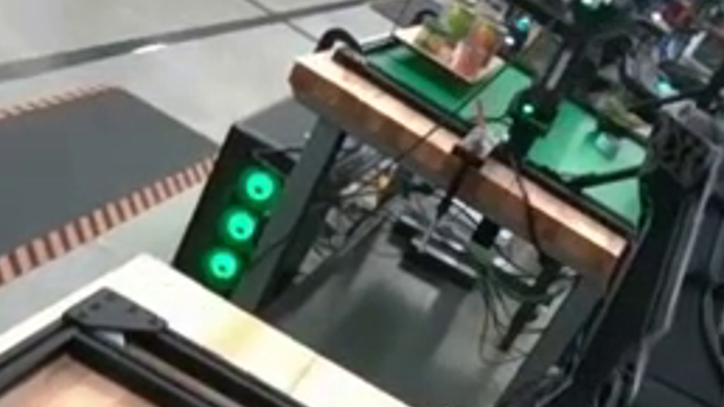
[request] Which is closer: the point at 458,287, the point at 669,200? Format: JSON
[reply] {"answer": "point at 669,200"}
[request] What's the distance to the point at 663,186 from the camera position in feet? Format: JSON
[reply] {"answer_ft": 2.2}
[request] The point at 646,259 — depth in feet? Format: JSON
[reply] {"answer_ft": 2.2}
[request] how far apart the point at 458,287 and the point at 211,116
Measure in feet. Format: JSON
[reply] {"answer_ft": 4.2}
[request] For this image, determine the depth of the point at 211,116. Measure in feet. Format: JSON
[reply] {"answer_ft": 11.9}
